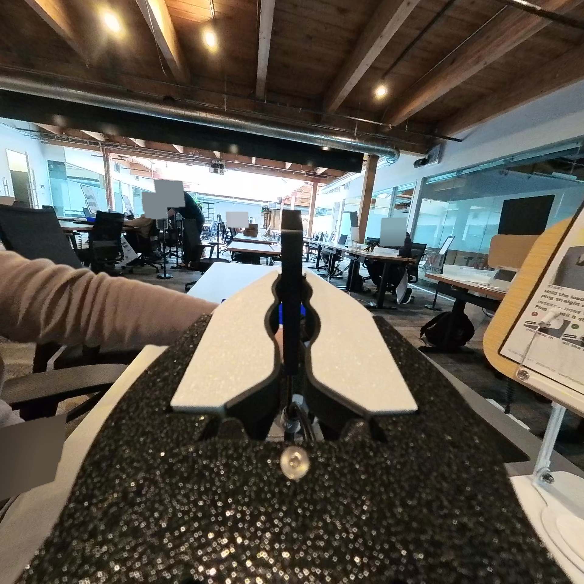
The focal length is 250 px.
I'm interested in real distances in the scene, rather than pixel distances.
[request] I'd like to know the distance between point x=216, y=76 and point x=492, y=193.
[reply] Around 16.5 feet, point to point.
[request] Determine whether point x=453, y=234 is positioned farther from the camera than point x=578, y=258. (Y/N)
[reply] Y
[request] Estimate the camera's range to point x=492, y=193.
[reply] Close to 13.2 feet.
[request] Estimate, in the real 3D scene, the distance from point x=320, y=140 to point x=578, y=258.
[reply] Roughly 17.1 feet.
[request] What's the distance from my viewpoint to point x=216, y=76?
[reply] Estimated at 13.8 feet.
[request] i need the depth for point x=98, y=76
[reply] That's 13.2 feet.
[request] Now find how far point x=98, y=76 is from point x=453, y=234.
[reply] 22.2 feet
